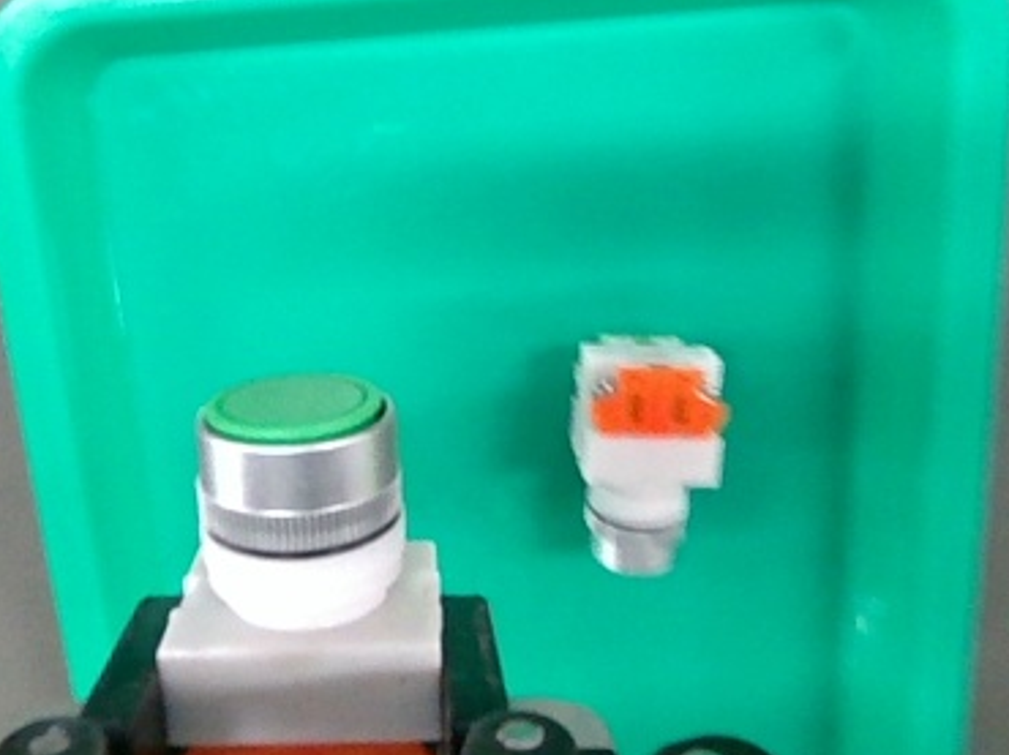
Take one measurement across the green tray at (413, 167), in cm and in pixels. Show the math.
Physical size ≈ 26.4 cm
Edges: (7, 329), (990, 394)
Apparent size = √((990 - 7)² + (394 - 329)²) = 985 px
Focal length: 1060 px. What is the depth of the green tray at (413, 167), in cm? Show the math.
Distance from the camera = focal length × physical size / apparent size = 1060 × 26.4 / 985 = 28.4 cm
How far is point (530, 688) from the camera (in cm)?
34.1
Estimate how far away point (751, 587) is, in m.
0.328
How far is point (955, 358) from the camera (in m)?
0.278
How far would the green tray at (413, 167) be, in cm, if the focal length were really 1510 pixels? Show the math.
Distance from the camera = focal length × physical size / apparent size = 1510 × 26.4 / 985 = 40.5 cm
